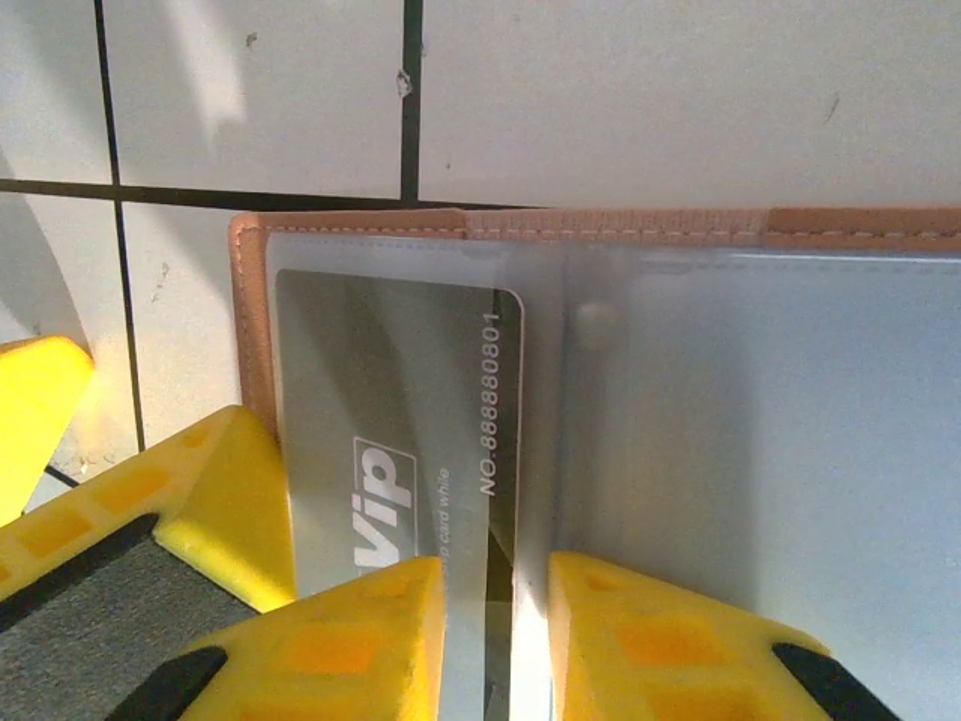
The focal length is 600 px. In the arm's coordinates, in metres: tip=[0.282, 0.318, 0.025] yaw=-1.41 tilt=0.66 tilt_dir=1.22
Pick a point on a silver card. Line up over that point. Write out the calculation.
Silver card: at (398, 406)
Spot straight below the gripper: (498, 581)
Error right in the picture ~ -0.018 m
Error up in the picture ~ 0.027 m
Picture right, in the arm's axes = (cos(yaw), sin(yaw)) = (cos(-1.41), sin(-1.41)) = (0.160, -0.987)
Picture up, in the arm's axes = (-sin(yaw), cos(yaw)) = (0.987, 0.160)
Move = error right * picture right + error up * picture up = -0.018 * (0.160, -0.987) + 0.027 * (0.987, 0.160) = (0.024, 0.022) m
Target = tip + move = (0.282, 0.318) + (0.024, 0.022) = (0.306, 0.340) m
Length of the move = sqrt(0.024**2 + 0.022**2) = 0.033 m
Lined up before moving (within 0.02 m)? 0.033 >= 0.02, so no
